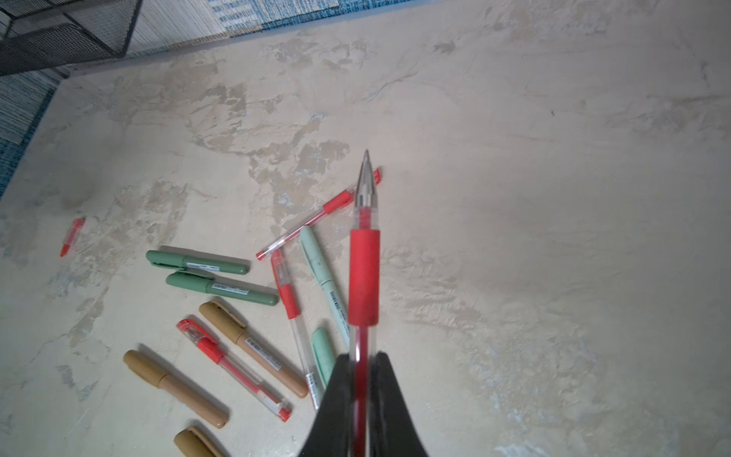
(1) What's the z-distance of pixel (x=572, y=390) from the camera in centimetres? Return JSON.
Solution: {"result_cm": 17.8}
(2) Estimate the distance from the camera to pixel (x=630, y=238). Give it in centimetres. Return JSON.
Solution: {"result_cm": 19.3}
(3) Which sits in front relative to the camera, pixel (x=466, y=56) or pixel (x=436, y=359)? Return JSON.
Solution: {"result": "pixel (x=436, y=359)"}
(4) closest to cam between pixel (x=219, y=229) and pixel (x=215, y=312)? Return JSON.
Solution: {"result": "pixel (x=215, y=312)"}
(5) Checking: how far is pixel (x=418, y=135) from my camera right now in centimetres? Return JSON.
Solution: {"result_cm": 26.5}
(6) what's the real distance pixel (x=630, y=238) to pixel (x=219, y=229)
Give it in centimetres. Return JSON.
Solution: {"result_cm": 38.2}
